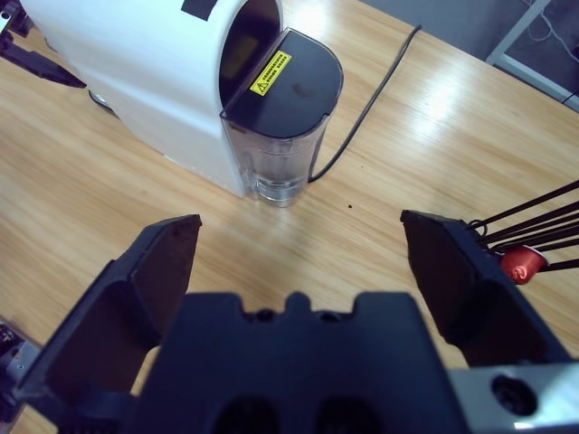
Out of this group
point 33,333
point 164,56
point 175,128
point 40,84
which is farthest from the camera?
point 40,84

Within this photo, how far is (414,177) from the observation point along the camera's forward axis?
390 millimetres

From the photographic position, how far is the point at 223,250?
1.128 feet

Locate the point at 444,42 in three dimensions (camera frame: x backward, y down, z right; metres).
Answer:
(-0.459, -0.323, 0.255)

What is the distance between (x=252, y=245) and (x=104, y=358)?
0.282 metres

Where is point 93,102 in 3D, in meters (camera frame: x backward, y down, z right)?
(-0.381, -0.183, -0.293)

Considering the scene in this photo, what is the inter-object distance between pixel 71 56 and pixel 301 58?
0.206 m

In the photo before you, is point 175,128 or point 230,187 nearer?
point 175,128

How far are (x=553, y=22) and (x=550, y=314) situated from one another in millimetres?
2283

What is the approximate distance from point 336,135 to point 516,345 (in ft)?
1.228

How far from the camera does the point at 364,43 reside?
0.445 m

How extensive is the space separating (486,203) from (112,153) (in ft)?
1.739

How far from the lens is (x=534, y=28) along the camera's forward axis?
5.079 ft

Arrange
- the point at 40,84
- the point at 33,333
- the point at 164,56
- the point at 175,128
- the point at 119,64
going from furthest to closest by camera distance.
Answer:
1. the point at 40,84
2. the point at 33,333
3. the point at 175,128
4. the point at 119,64
5. the point at 164,56

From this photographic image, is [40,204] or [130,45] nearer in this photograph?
[130,45]

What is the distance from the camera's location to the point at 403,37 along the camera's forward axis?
45.5 cm

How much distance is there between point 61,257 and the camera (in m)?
0.326

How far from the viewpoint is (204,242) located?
0.344 metres

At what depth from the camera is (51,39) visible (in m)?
0.222

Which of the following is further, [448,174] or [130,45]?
[448,174]

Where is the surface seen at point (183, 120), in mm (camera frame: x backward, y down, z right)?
(-232, -94, -98)

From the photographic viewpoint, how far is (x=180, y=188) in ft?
1.182

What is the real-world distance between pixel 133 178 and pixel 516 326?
41.1 cm
